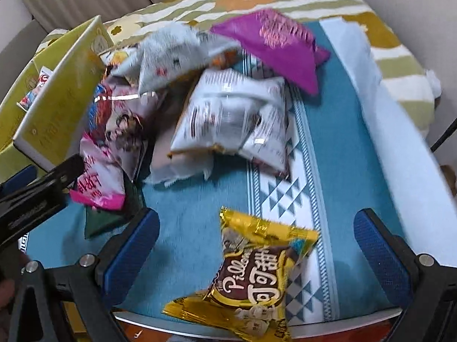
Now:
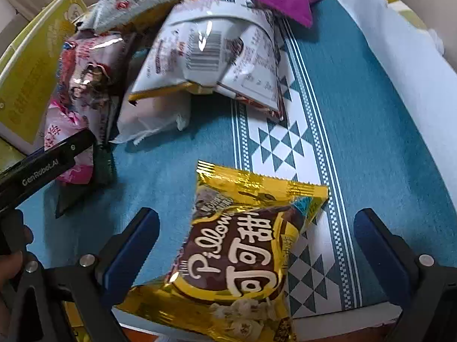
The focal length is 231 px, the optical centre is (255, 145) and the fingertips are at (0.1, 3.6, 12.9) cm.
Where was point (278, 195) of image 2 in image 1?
[281, 237]
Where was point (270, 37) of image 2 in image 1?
[282, 110]
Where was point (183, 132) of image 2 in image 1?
[207, 181]
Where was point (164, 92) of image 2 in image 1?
[196, 151]
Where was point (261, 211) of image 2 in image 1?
[270, 249]
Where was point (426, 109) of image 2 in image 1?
[399, 178]
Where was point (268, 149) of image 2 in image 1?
[275, 200]
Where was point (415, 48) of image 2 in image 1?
[398, 127]
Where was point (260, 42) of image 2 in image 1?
[275, 117]
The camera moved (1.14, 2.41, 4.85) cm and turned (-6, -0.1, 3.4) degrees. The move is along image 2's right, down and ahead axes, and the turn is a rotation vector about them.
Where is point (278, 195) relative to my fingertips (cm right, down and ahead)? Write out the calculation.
Same point in image 1: (281, 237)
Lens distortion: too large to triangulate
Depth by eye: about 13.3 cm
Right of the camera = (x - centre x) * depth / focal length = (278 - 255) * 13.3 / 231 = 1.3 cm
Down from the camera = (y - centre y) * depth / focal length = (195 - 145) * 13.3 / 231 = 2.9 cm
From the fingertips = (right, down, depth) - fingertips = (1.3, 2.9, 13.3) - (0.1, 3.6, 12.9) = (1.2, -0.7, 0.4) cm
Would closing now pinch that exact spot? maybe
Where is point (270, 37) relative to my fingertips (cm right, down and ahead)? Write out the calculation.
Same point in image 1: (282, 110)
Lens distortion: too large to triangulate
Depth by eye: about 15.4 cm
Right of the camera: about 1.1 cm
Down from the camera: about -7.9 cm
From the fingertips = (right, down, depth) - fingertips = (1.1, -7.9, 15.4) - (0.1, 3.6, 12.9) = (1.0, -11.5, 2.5) cm
Would closing now pinch that exact spot? no
